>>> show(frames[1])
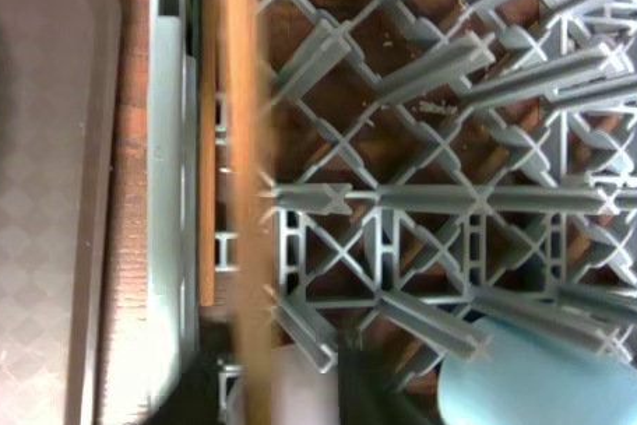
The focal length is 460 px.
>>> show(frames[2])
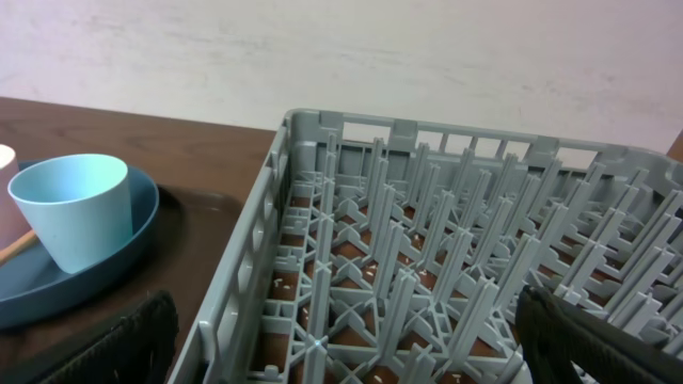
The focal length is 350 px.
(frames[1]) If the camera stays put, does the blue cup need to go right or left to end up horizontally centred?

left

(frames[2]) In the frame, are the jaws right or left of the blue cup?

right

